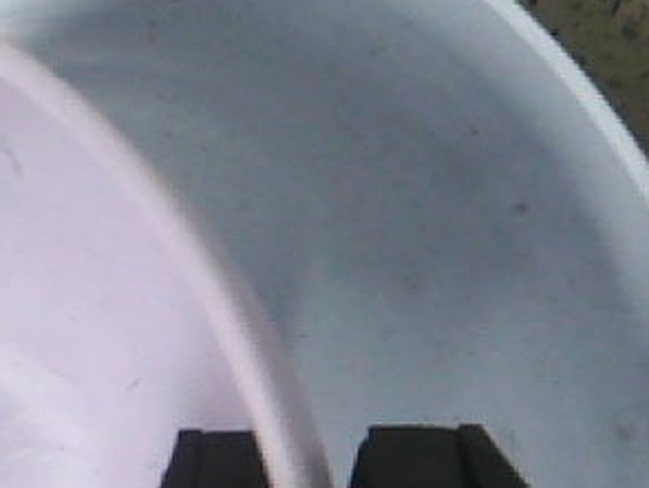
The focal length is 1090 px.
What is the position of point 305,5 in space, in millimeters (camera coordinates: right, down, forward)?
(-3, -36, 166)

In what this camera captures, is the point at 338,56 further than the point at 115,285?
Yes

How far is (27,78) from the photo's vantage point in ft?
0.34

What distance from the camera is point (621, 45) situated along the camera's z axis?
17.1 centimetres

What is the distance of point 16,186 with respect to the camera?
0.441 feet

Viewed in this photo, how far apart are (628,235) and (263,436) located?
0.07m

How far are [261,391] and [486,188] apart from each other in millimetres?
75

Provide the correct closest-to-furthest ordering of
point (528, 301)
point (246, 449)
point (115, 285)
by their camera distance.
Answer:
1. point (246, 449)
2. point (115, 285)
3. point (528, 301)

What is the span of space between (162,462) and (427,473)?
1.99 inches

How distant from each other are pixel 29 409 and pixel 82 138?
0.06 metres

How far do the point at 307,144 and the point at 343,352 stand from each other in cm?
3.3

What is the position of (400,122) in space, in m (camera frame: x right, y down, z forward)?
(0.012, -0.019, 0.166)

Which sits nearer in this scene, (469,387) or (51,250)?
(51,250)

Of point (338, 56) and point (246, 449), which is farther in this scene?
point (338, 56)

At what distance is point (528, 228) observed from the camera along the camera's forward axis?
157 millimetres

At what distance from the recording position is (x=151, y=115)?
18.1cm

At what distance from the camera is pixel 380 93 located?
0.545 feet

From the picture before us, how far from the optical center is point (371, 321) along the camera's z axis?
0.552 ft

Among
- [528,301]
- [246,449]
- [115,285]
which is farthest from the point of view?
[528,301]

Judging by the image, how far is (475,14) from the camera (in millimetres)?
152

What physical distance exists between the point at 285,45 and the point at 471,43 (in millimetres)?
31

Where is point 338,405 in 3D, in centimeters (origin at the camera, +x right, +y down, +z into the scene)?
(0.2, 2.5, 16.8)

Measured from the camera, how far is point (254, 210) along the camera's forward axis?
6.92 inches
